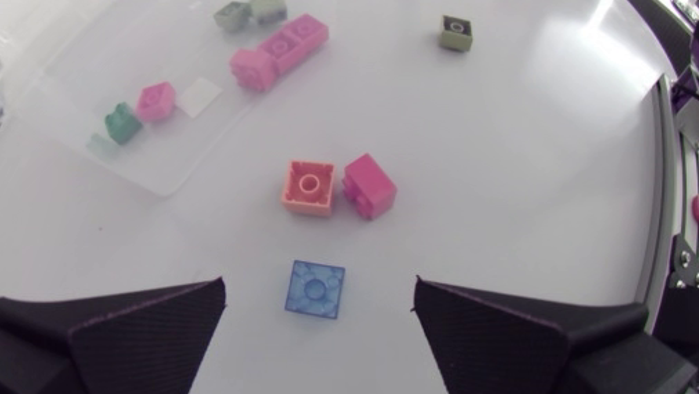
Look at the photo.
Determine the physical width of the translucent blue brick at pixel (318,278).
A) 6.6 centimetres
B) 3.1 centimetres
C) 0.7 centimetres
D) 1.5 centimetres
B) 3.1 centimetres
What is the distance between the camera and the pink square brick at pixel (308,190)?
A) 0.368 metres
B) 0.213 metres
B) 0.213 metres
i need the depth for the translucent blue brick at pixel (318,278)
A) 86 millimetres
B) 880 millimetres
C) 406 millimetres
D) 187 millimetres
D) 187 millimetres
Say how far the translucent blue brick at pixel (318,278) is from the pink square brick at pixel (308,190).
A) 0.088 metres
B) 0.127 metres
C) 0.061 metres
C) 0.061 metres
